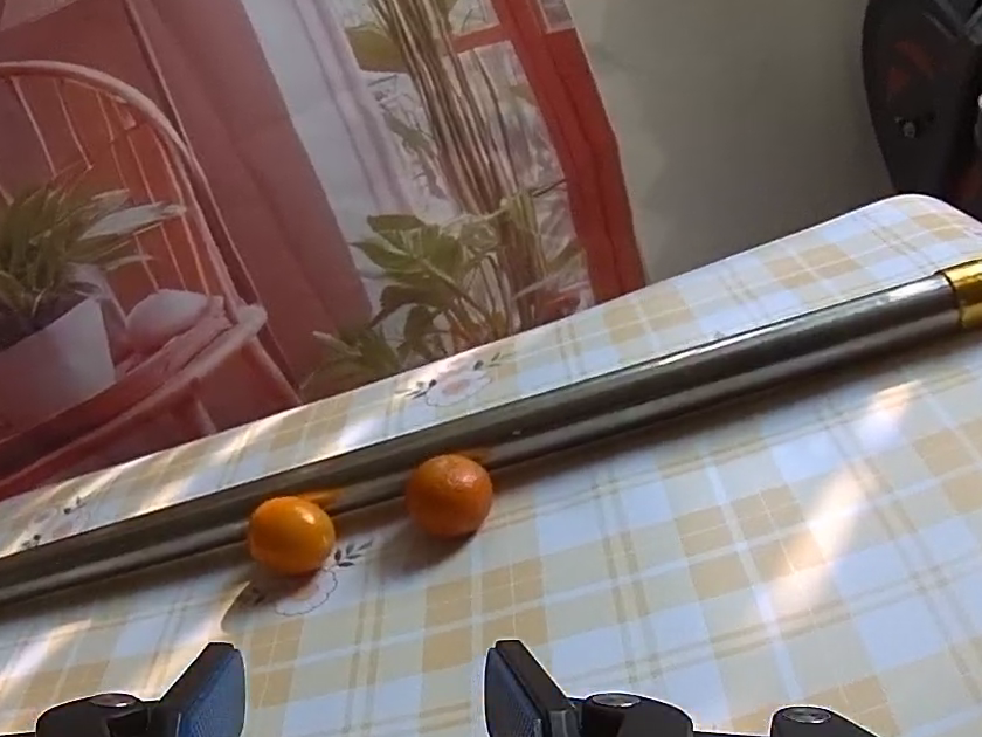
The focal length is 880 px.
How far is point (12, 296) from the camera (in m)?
0.75
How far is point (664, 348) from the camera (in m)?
0.44
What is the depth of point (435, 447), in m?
0.40
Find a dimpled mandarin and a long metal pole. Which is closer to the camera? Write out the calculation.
Dimpled mandarin: pixel (288, 532), depth ≈ 38.7 cm
Long metal pole: pixel (970, 294), depth ≈ 32.4 cm
Depths: 32.4 < 38.7
Answer: long metal pole
